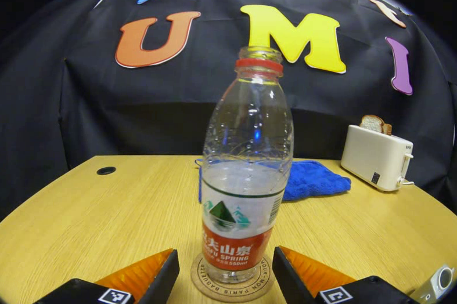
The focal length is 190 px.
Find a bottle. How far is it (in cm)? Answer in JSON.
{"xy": [248, 145], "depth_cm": 9.4}
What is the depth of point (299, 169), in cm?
37.6
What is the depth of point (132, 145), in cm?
54.2
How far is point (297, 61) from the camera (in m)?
0.422
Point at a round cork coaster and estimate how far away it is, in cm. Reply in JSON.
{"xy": [225, 292], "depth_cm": 13.7}
